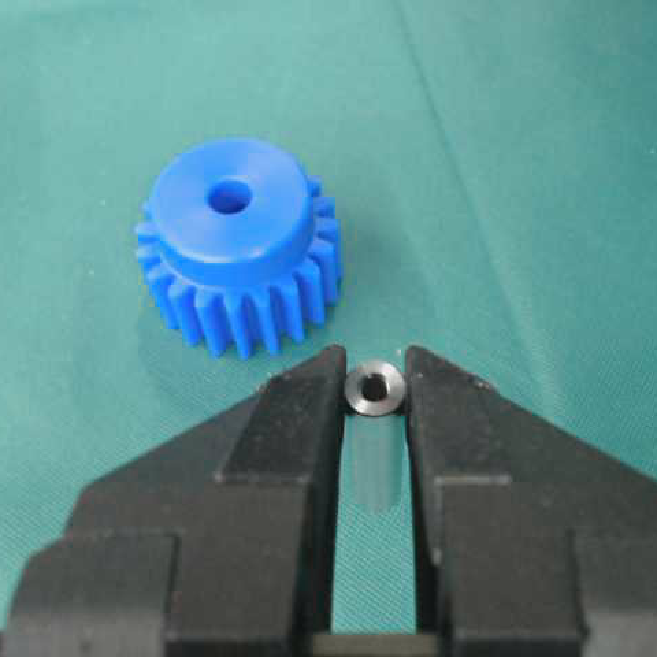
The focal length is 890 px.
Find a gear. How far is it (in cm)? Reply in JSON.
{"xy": [237, 253], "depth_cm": 26.0}
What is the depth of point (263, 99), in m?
0.354
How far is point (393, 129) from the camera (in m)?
0.345
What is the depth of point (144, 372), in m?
0.291
